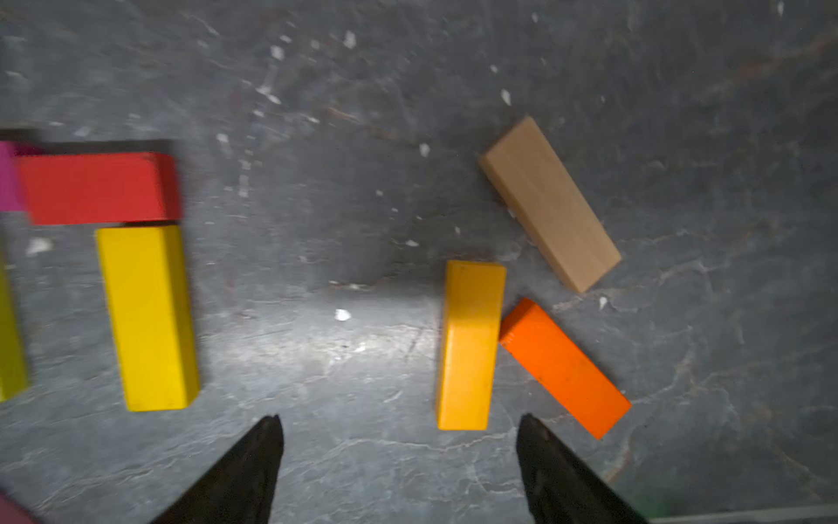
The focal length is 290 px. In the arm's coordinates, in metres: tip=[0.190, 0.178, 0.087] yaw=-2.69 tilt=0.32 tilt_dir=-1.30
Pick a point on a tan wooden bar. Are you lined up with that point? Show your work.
Tan wooden bar: at (548, 204)
Spot straight below the gripper: (402, 331)
Offset right in the image ≈ 0.077 m
Offset up in the image ≈ 0.071 m
Image right, in the arm's axes = (cos(yaw), sin(yaw)) = (cos(-2.69), sin(-2.69)) = (-0.900, -0.436)
Image up, in the arm's axes = (-sin(yaw), cos(yaw)) = (0.436, -0.900)
Move = offset right * image right + offset up * image up = 0.077 * (-0.900, -0.436) + 0.071 * (0.436, -0.900) = (-0.038, -0.097) m
New position = tip + move = (0.190, 0.178) + (-0.038, -0.097) = (0.152, 0.081) m
Distance to move = sqrt((-0.038)^2 + (-0.097)^2) = 0.104 m
Lined up (within 0.02 m)? 0.104 >= 0.02, so no
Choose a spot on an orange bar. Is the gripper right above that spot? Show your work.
Orange bar: at (564, 367)
Spot straight below the gripper: (402, 331)
Offset right in the image ≈ 0.095 m
Offset up in the image ≈ -0.017 m
Image right, in the arm's axes = (cos(yaw), sin(yaw)) = (cos(-2.69), sin(-2.69)) = (-0.900, -0.436)
Image up, in the arm's axes = (-sin(yaw), cos(yaw)) = (0.436, -0.900)
Move = offset right * image right + offset up * image up = 0.095 * (-0.900, -0.436) + (-0.017) * (0.436, -0.900) = (-0.093, -0.026) m
New position = tip + move = (0.190, 0.178) + (-0.093, -0.026) = (0.097, 0.152) m
Distance to move = sqrt((-0.093)^2 + (-0.026)^2) = 0.097 m
Lined up (within 0.02 m)? 0.097 >= 0.02, so no
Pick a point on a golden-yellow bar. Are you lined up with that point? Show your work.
Golden-yellow bar: at (470, 345)
Spot straight below the gripper: (402, 331)
Offset right in the image ≈ 0.038 m
Offset up in the image ≈ -0.002 m
Image right, in the arm's axes = (cos(yaw), sin(yaw)) = (cos(-2.69), sin(-2.69)) = (-0.900, -0.436)
Image up, in the arm's axes = (-sin(yaw), cos(yaw)) = (0.436, -0.900)
Move = offset right * image right + offset up * image up = 0.038 * (-0.900, -0.436) + (-0.002) * (0.436, -0.900) = (-0.035, -0.015) m
New position = tip + move = (0.190, 0.178) + (-0.035, -0.015) = (0.155, 0.163) m
Distance to move = sqrt((-0.035)^2 + (-0.015)^2) = 0.038 m
Lined up (within 0.02 m)? 0.038 >= 0.02, so no
